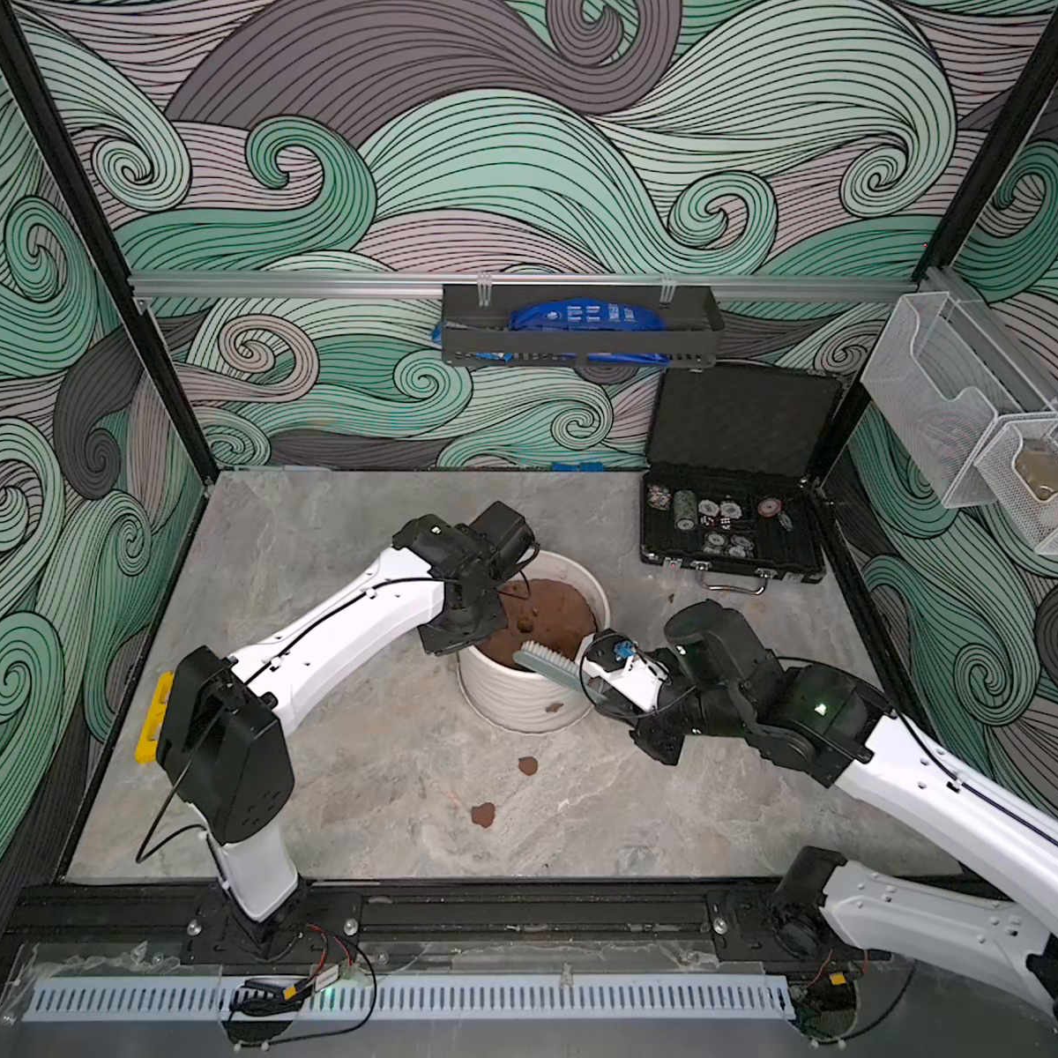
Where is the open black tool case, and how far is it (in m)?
(729, 499), 1.177 m
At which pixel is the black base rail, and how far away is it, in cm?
(629, 922), 75.9 cm
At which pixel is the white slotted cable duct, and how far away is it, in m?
(46, 995), 0.706 m
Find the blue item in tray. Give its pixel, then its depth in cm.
(605, 315), 94.0 cm
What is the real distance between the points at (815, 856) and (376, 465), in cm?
93.9
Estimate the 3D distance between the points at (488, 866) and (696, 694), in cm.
38.1
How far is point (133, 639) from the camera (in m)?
1.021
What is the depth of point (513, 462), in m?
1.270
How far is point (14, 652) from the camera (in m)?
0.765
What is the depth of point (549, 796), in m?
0.845
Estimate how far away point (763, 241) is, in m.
0.938
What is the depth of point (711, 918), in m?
0.755
